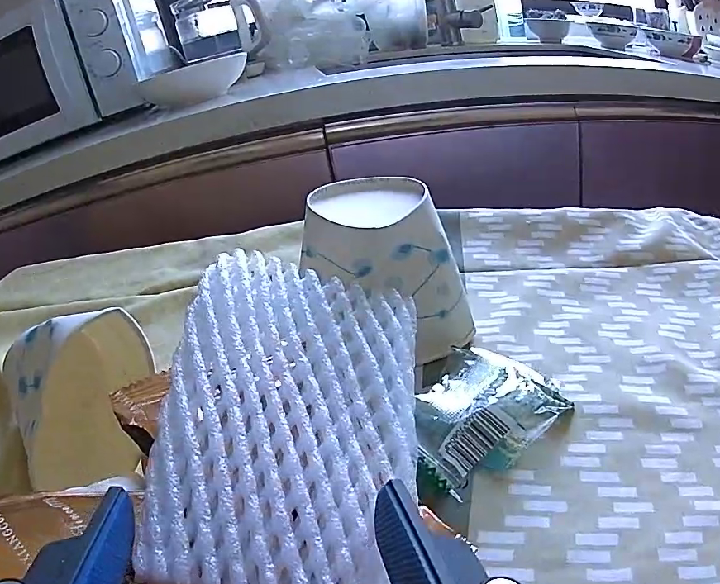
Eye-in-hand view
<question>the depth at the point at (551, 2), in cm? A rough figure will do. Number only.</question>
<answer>105</answer>
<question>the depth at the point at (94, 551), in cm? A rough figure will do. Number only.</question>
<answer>8</answer>
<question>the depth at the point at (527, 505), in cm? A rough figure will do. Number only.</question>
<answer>16</answer>
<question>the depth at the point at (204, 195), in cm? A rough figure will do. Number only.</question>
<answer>60</answer>
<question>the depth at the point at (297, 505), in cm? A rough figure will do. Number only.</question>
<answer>12</answer>
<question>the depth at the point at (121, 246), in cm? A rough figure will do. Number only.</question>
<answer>62</answer>
